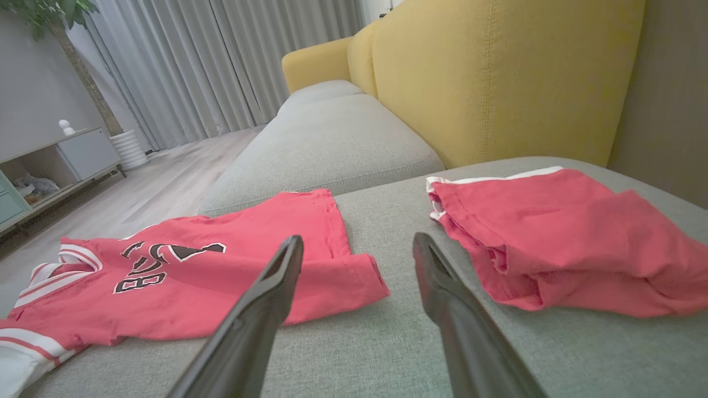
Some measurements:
- am i right that the surface at (128, 163) is further from camera than the surface at (212, 113)
- no
- am i right that the surface at (121, 378) is further from camera than the surface at (206, 73)
- no
- am i right that the surface at (532, 317) is further from camera than the surface at (127, 35)
- no
- What's the distance from my viewpoint to the surface at (590, 232)?
- The depth is 17 cm.
- Give me the direct distance from the surface at (127, 35) to the surface at (590, 232).
- Just about 428 cm.
- Give me the direct distance from the surface at (128, 163) to the surface at (206, 73).
- About 134 cm, straight-line.
